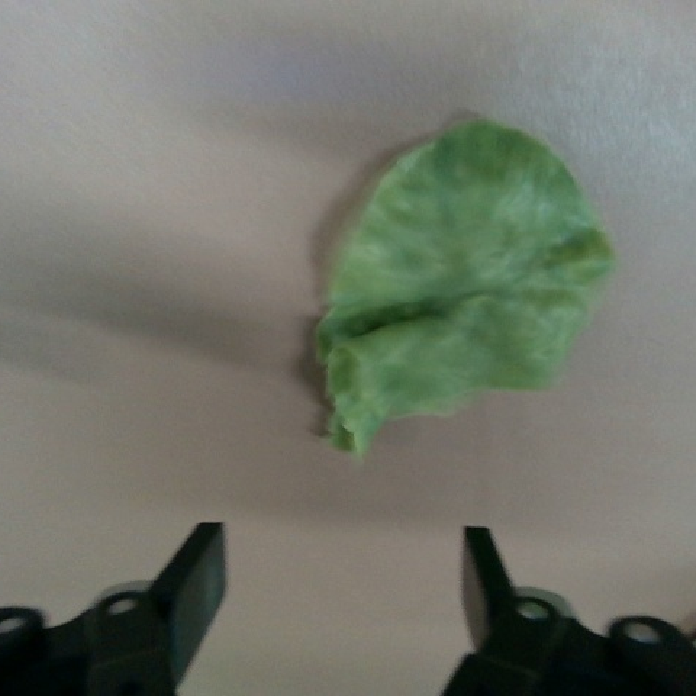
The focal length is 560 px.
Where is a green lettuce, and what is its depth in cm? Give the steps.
Location: (471, 264)
Opposite edges: (319, 323), (596, 220)
Size in the image = sqrt((596 - 319)^2 + (323 - 220)^2) = 296 px
Physical size: about 11.6 cm
Distance = focal length * physical size / size in the image = 560 * 11.6 / 296 = 21.9 cm
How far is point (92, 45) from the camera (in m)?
0.166
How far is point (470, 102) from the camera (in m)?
0.193
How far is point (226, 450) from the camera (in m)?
0.253
